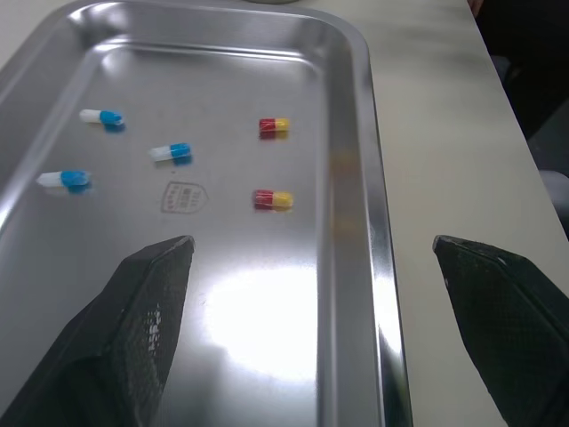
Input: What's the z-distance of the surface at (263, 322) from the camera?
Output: Maybe 14.8 centimetres.
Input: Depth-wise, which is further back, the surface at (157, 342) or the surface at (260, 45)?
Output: The surface at (260, 45) is more distant.
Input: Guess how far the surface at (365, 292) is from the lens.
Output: Maybe 13.0 centimetres.
